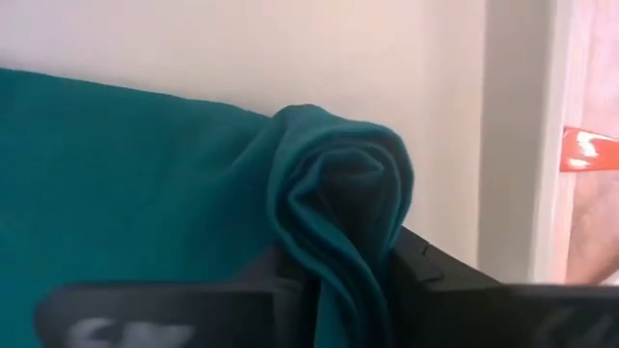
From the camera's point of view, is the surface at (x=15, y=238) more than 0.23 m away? no
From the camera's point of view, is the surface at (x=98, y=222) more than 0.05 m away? yes
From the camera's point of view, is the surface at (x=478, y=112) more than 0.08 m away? yes
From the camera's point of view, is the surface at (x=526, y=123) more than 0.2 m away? no
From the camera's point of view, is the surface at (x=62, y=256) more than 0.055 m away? yes
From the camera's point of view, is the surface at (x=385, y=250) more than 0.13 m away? no
